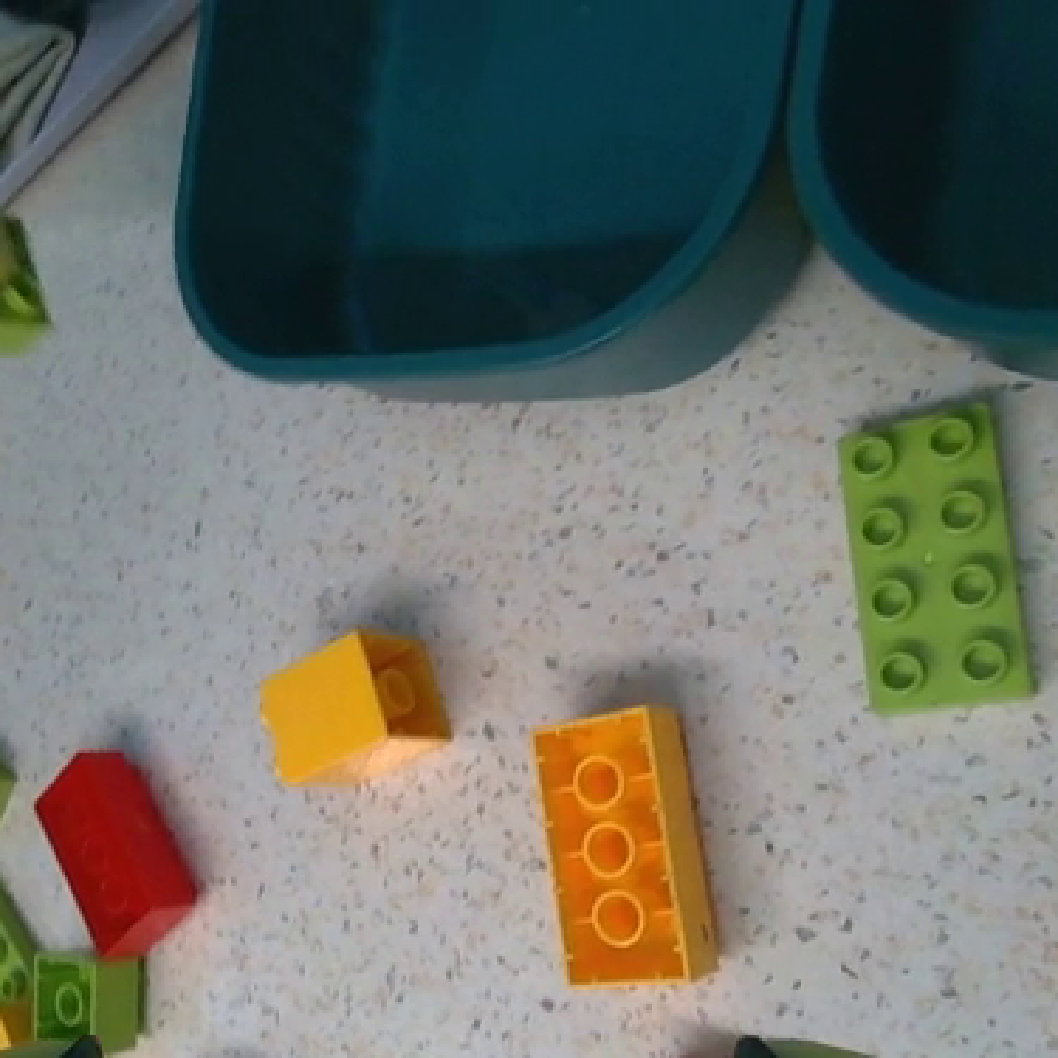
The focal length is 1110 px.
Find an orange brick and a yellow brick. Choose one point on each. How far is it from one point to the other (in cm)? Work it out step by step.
Orange brick: pixel (622, 847), depth ≈ 26.1 cm
Yellow brick: pixel (354, 703), depth ≈ 29.5 cm
Gap in the image plane ≈ 7.3 cm
Depth gap = 29.5 - 26.1 = 3.4 cm
Straight-line distance = sqrt(gap in the image plane^2 + depth gap^2) = sqrt(7.3^2 + 3.4^2) = 8.1 cm
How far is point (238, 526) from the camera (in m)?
0.369
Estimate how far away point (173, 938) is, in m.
0.373
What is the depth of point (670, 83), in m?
0.286
